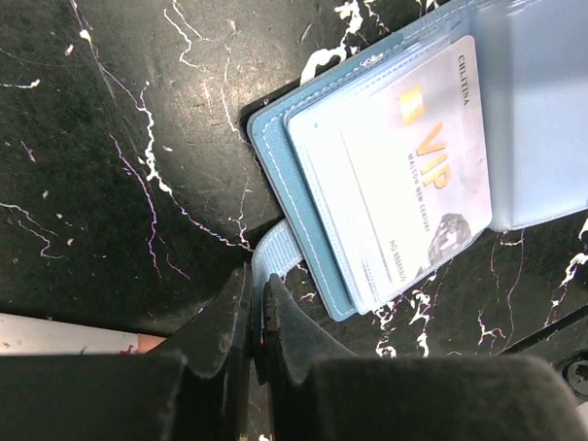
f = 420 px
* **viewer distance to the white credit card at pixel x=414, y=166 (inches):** 6.0
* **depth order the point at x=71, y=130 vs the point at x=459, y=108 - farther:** point at x=459, y=108
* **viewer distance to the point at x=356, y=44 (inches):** 5.3
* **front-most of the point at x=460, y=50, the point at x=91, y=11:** point at x=91, y=11
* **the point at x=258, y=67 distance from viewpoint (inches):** 4.9
